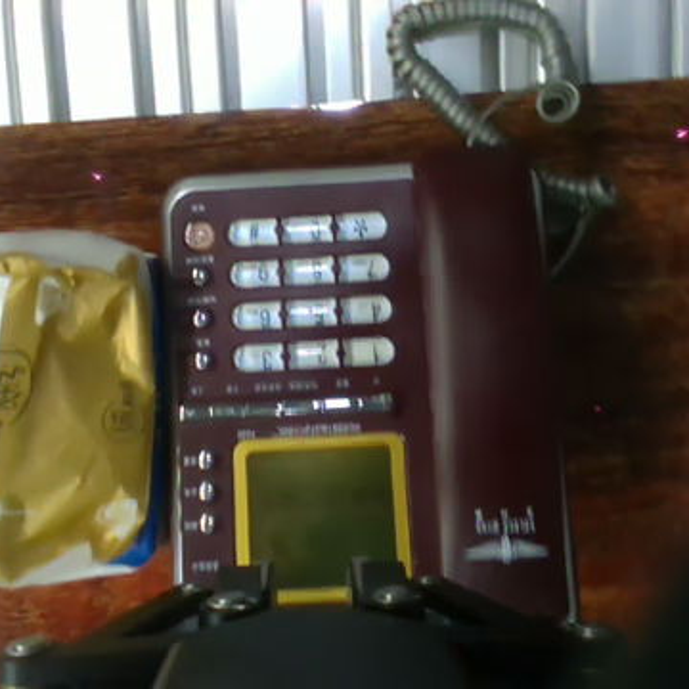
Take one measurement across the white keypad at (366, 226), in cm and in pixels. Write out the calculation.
Actual size ≈ 2.0 cm
Opposite edges: (337, 226), (385, 226)
Size in pixels = 385 - 337 = 48 px
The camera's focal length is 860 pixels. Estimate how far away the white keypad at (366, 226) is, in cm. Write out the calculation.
Distance from the camera = focal length × actual size / size in pixels = 860 × 2.0 / 48 = 35.8 cm
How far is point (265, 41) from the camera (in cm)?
39.6
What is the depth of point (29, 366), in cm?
32.6
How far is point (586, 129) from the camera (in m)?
0.393
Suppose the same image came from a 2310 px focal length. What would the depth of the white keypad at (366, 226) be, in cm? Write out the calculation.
Distance from the camera = focal length × actual size / size in pixels = 2310 × 2.0 / 48 = 96.2 cm
